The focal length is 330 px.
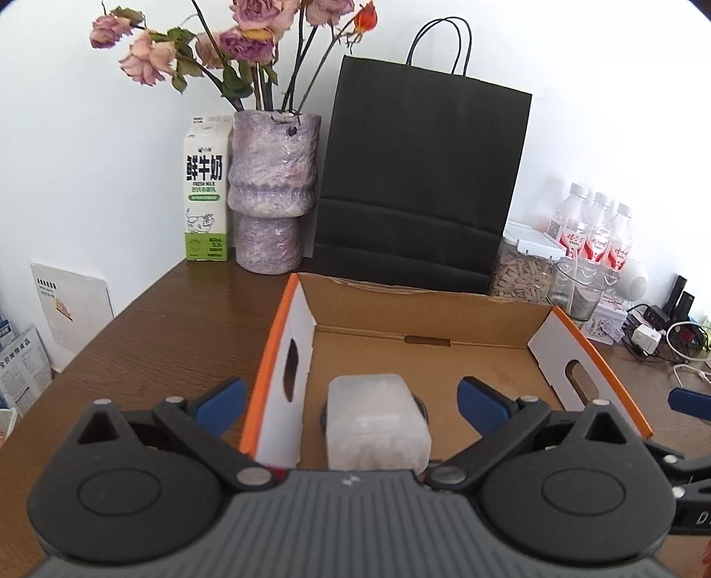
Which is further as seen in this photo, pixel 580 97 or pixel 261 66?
pixel 580 97

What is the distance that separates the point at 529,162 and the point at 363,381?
1.537 ft

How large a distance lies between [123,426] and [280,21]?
387mm

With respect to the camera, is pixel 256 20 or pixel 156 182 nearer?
pixel 256 20

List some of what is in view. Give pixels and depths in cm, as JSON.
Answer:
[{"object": "black paper bag", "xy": [417, 178], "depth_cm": 41.0}, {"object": "milk carton", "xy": [206, 187], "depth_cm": 45.9}, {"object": "translucent plastic case", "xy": [378, 423], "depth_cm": 19.9}, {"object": "open cardboard box", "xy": [425, 312], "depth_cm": 38.0}]

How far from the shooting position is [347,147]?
0.401 m

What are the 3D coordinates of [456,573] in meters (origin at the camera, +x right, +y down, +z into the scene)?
(0.015, 0.040, 0.034)

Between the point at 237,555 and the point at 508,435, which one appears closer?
the point at 237,555

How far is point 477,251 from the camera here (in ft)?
1.443

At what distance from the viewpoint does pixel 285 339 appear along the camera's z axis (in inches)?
10.75

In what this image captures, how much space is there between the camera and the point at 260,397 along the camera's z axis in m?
0.199

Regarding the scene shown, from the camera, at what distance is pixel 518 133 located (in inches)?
13.82

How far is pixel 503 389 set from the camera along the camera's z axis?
33.5cm

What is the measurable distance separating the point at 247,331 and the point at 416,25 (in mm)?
521

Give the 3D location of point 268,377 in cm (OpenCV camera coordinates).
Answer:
(-5.8, 5.5, 22.1)

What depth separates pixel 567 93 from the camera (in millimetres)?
398

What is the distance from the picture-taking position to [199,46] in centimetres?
33.9

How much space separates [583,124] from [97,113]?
0.980m
